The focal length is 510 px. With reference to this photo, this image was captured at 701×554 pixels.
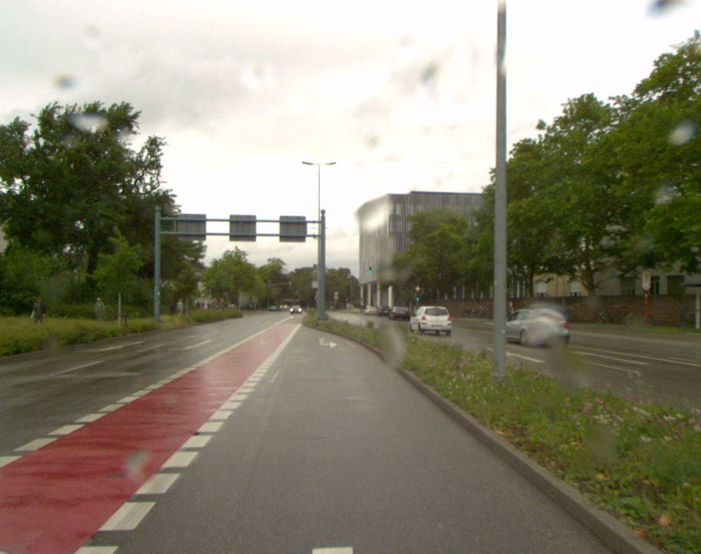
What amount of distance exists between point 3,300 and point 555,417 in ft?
114

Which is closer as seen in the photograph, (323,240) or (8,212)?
(323,240)

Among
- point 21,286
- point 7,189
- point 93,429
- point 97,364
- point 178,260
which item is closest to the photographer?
point 93,429

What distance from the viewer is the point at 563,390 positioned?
825 cm

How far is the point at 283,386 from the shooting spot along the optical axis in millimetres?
10255

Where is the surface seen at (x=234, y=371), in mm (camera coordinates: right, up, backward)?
(-2964, -2415, -12786)

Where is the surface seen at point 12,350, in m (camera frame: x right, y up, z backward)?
(-10.70, -2.35, -15.71)

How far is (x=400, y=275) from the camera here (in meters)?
72.4

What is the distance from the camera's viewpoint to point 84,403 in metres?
8.93

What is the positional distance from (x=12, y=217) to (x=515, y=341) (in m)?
37.4

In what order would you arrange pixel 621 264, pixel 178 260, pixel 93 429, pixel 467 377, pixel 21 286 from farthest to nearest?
pixel 178 260 > pixel 621 264 > pixel 21 286 > pixel 467 377 > pixel 93 429

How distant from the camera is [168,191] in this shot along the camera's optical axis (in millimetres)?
43537

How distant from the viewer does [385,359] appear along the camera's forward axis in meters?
14.2

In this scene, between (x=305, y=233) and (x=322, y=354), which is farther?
(x=305, y=233)

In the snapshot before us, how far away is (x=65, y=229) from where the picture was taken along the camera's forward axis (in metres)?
40.8

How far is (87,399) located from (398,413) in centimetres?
596

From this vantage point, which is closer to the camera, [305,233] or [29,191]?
[305,233]

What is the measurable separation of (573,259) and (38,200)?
142 feet

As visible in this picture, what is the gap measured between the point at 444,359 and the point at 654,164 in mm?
25043

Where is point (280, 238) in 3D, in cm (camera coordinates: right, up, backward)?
(-469, 248, -3411)

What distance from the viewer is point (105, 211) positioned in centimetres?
3783

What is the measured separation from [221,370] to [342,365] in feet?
10.5

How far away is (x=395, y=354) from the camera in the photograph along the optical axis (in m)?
14.5
